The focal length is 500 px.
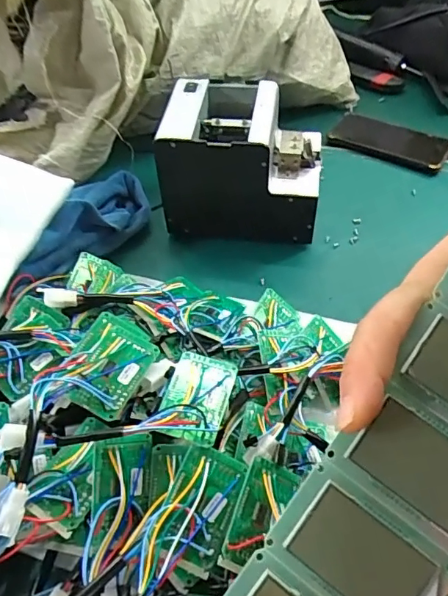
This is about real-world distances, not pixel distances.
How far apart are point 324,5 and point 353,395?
1.01 metres

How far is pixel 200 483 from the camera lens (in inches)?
14.57

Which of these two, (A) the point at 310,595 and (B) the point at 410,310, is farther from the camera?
(B) the point at 410,310

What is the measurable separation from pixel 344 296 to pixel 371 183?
7.96 inches

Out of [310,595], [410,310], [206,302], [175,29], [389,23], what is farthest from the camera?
[389,23]

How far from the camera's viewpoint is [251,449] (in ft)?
1.34

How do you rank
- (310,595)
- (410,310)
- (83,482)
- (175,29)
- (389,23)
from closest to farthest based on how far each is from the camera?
(310,595)
(410,310)
(83,482)
(175,29)
(389,23)

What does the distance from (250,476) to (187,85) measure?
43.9cm

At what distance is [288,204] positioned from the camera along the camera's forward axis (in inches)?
22.48

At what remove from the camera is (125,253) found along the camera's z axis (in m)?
0.61

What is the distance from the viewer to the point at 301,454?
0.44 meters

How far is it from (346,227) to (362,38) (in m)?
0.45

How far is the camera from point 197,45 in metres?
0.67

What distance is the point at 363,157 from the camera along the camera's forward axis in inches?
28.35

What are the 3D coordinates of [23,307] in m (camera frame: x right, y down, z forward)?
(-0.193, 0.009, 0.480)

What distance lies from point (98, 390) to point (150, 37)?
490 millimetres

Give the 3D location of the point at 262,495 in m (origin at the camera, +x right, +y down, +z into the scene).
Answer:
(0.029, 0.149, 0.381)

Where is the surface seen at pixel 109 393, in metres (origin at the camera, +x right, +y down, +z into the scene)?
(-0.093, 0.078, 0.410)

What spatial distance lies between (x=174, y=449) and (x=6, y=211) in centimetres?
32.9

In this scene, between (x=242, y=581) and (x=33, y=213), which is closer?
(x=242, y=581)

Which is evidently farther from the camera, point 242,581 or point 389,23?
point 389,23

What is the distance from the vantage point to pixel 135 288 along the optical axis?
1.781ft

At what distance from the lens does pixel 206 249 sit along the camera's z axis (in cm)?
63.8
